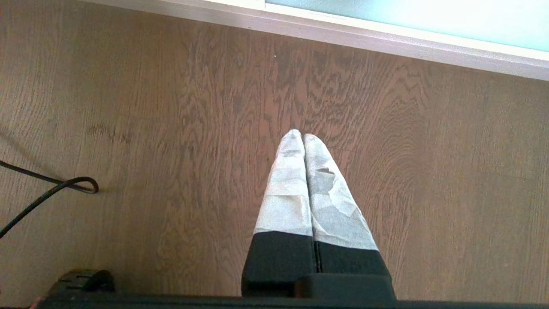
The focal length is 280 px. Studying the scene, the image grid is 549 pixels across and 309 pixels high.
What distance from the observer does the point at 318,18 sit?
49.5cm

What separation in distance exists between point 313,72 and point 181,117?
29.0 centimetres

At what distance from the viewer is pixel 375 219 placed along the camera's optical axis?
0.59 meters

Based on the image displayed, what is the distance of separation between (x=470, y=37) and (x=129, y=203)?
2.393 feet

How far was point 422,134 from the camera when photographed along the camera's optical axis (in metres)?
0.59

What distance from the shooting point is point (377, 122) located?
0.58 meters

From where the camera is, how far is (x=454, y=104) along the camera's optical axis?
0.59 metres

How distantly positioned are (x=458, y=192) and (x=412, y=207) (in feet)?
0.36

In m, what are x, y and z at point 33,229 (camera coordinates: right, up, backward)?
(-0.500, -0.153, -0.558)

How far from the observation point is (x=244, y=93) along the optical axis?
0.57m

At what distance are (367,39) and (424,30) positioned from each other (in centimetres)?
10.0

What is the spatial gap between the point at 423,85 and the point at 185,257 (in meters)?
0.62

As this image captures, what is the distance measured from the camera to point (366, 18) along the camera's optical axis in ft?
1.58

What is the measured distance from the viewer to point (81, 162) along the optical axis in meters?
0.56

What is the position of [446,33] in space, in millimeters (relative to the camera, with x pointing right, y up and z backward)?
(306, 219, -488)

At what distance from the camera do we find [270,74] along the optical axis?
1.876 ft

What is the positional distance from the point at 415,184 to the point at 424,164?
0.05 metres

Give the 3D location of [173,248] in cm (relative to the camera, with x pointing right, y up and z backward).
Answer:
(-21.3, -19.5, -56.9)
